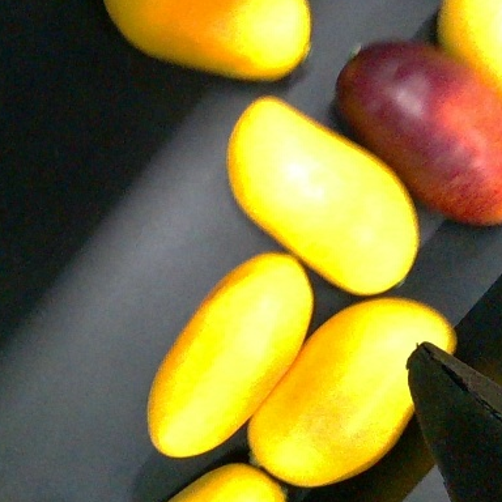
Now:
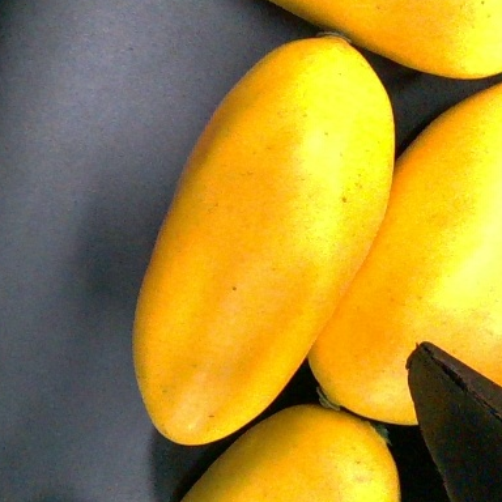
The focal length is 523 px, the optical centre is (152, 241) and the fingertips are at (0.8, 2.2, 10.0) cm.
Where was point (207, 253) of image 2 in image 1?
[200, 346]
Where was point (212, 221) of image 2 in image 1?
[206, 330]
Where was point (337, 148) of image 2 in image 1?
[276, 309]
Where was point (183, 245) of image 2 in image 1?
[191, 339]
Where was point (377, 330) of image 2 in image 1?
[286, 415]
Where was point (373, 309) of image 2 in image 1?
[285, 401]
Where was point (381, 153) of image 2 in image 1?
[299, 318]
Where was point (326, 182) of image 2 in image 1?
[266, 325]
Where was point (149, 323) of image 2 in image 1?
[163, 380]
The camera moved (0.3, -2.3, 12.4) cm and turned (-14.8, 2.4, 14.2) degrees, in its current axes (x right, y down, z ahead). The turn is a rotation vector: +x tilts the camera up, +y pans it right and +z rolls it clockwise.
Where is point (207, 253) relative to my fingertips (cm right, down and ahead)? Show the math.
Match in image 1: (200, 346)
Lens distortion: small
Without the rotation = (200, 346) rotated by (14.8, -2.4, -14.2) degrees = (185, 199)
Disparity in y = 199 - 253 = -54 px
Pixels from centre = 199 - 241 = -42 px
Depth = (focal length · move down - pixels from centre · move ahead) / disparity = (523 · (-2.3) - (-42) · 12.4) / (-54) = (-1202.9 - (-520.8)) / (-54) = -682.1 / (-54) = 12.6 cm
Right of the camera = (x - centre x) · depth / focal length = (207 - 152) · 12.6 / 523 = 1.3 cm
Down from the camera = (y - centre y) · depth / focal length = (253 - 241) · 12.6 / 523 = 0.3 cm
From the fingertips = (right, down, depth) - fingertips = (1.3, 0.3, 12.6) - (0.8, 2.2, 10.0) = (0.5, -1.9, 2.6) cm
Would closing now pinch that exact spot? no
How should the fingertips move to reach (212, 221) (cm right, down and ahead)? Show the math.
Match in image 1: (206, 330)
Lens distortion: small
Without the rotation = (206, 330) rotated by (14.8, -2.4, -14.2) degrees = (187, 182)
Disparity in y = 182 - 221 = -39 px
Pixels from centre = 182 - 241 = -59 px
Depth = (focal length · move down - pixels from centre · move ahead) / disparity = (523 · (-2.3) - (-59) · 12.4) / (-39) = (-1202.9 - (-731.6)) / (-39) = -471.3 / (-39) = 12.1 cm
Right of the camera = (x - centre x) · depth / focal length = (212 - 152) · 12.1 / 523 = 1.4 cm
Down from the camera = (y - centre y) · depth / focal length = (221 - 241) · 12.1 / 523 = -0.5 cm
From the fingertips = (right, down, depth) - fingertips = (1.4, -0.5, 12.1) - (0.8, 2.2, 10.0) = (0.6, -2.7, 2.1) cm
Would closing now pinch that exact spot? no
